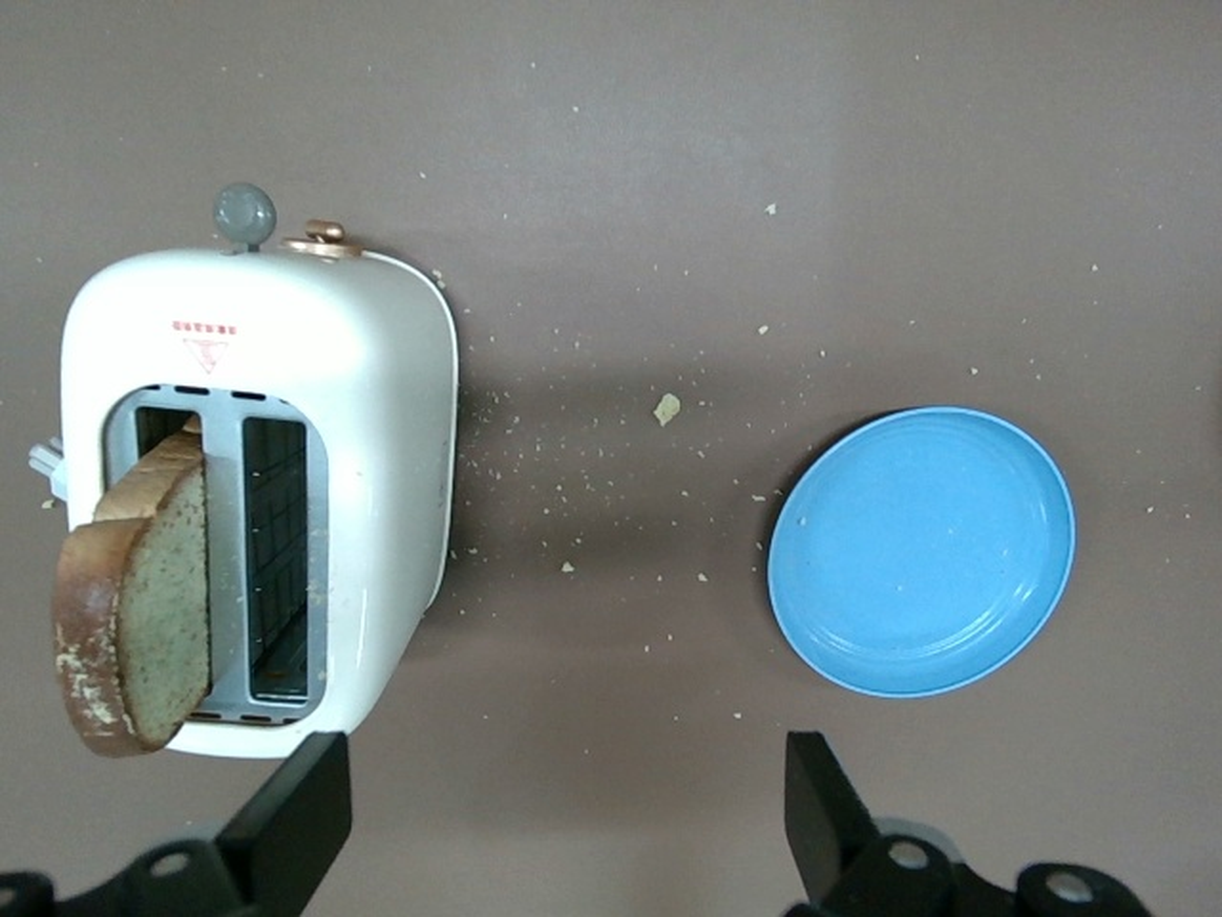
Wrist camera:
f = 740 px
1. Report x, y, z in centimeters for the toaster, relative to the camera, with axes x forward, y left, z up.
[28.3, 11.9, 4.4]
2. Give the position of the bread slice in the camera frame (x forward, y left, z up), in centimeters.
[25.0, 16.6, -4.8]
